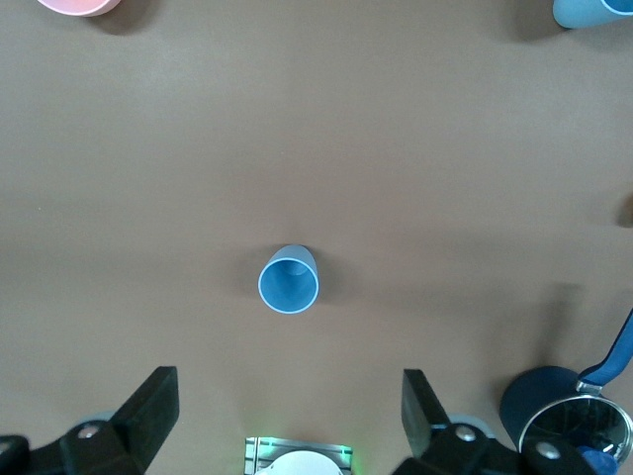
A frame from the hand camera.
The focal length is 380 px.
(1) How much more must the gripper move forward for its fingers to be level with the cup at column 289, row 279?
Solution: 413 mm forward.
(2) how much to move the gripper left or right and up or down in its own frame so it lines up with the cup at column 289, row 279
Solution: 30 mm left; 50 mm down.
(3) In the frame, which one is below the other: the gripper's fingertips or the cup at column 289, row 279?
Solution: The gripper's fingertips.
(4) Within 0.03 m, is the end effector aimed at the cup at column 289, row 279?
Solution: no
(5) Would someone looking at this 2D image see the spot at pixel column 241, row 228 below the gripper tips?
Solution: No.
